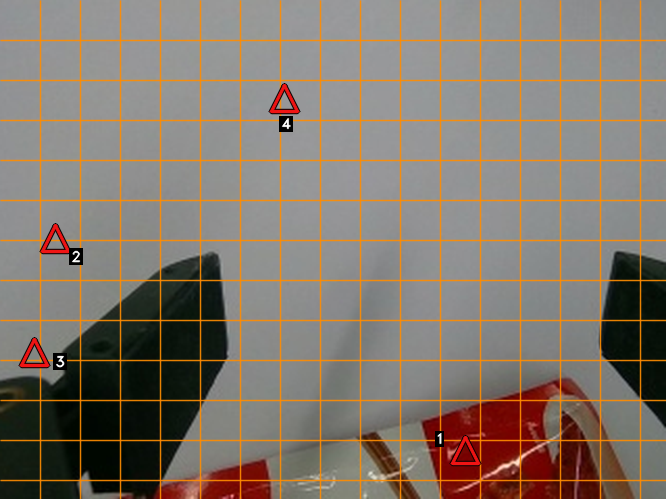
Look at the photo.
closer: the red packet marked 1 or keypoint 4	The red packet marked 1.
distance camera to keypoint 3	195 mm.
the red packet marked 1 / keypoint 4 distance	176 mm.
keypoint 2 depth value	214 mm.
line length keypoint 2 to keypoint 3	51 mm.
